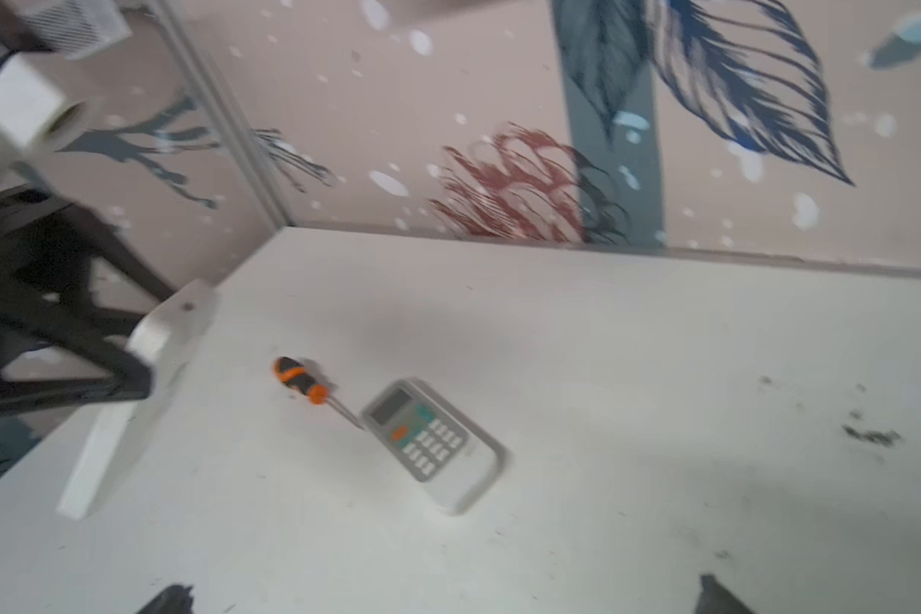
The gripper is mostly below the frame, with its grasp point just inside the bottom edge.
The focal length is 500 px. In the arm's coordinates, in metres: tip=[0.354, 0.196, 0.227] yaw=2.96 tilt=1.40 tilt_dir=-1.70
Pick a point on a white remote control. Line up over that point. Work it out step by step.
White remote control: at (449, 457)
Spot straight below the gripper: below the picture
Gap right in the picture ≈ -0.052 m
Gap up in the picture ≈ 0.195 m
Picture right, in the arm's axes = (cos(yaw), sin(yaw)) = (cos(2.96), sin(2.96)) = (-0.984, 0.181)
Picture up, in the arm's axes = (-sin(yaw), cos(yaw)) = (-0.181, -0.984)
Move = gap right × picture right + gap up × picture up = -0.052 × (-0.984, 0.181) + 0.195 × (-0.181, -0.984) = (0.016, -0.201) m
New position = tip + move = (0.354, 0.196) + (0.016, -0.201) = (0.370, -0.005) m
Distance to move = √(0.016² + (-0.201)²) = 0.202 m
Lined up to begin with (within 0.02 m)? 0.202 ≥ 0.02, so no
